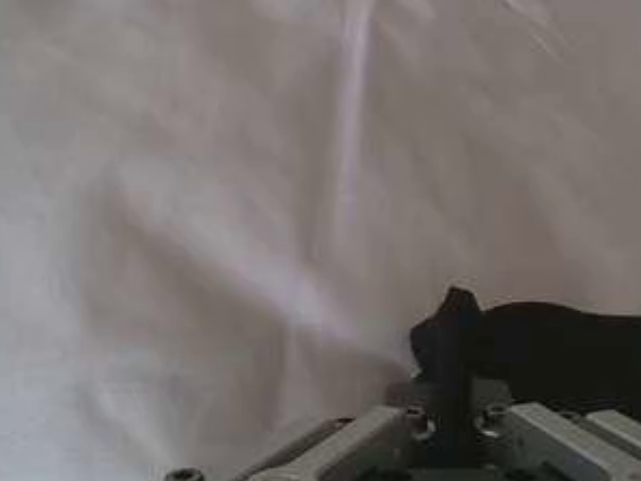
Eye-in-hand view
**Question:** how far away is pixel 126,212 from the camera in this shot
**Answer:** Pixel 126,212 sits about 0.212 m away.

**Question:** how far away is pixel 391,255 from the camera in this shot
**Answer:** Pixel 391,255 sits about 0.248 m away.

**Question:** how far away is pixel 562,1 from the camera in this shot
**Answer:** Pixel 562,1 sits about 0.494 m away.

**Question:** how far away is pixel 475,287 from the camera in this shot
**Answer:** Pixel 475,287 sits about 0.259 m away.

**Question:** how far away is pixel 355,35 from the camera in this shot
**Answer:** Pixel 355,35 sits about 0.330 m away.

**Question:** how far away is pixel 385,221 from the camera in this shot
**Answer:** Pixel 385,221 sits about 0.257 m away.

